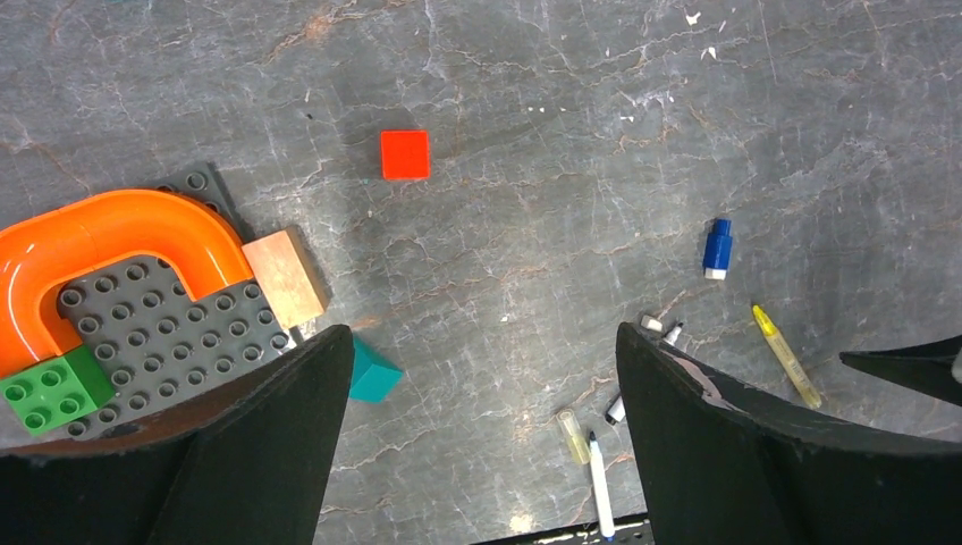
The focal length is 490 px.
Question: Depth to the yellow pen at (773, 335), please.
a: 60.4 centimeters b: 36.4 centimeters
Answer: b

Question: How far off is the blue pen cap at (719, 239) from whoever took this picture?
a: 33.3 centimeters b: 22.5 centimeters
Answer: a

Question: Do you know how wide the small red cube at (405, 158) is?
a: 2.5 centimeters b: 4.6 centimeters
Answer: a

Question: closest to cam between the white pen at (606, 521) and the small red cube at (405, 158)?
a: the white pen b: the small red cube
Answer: b

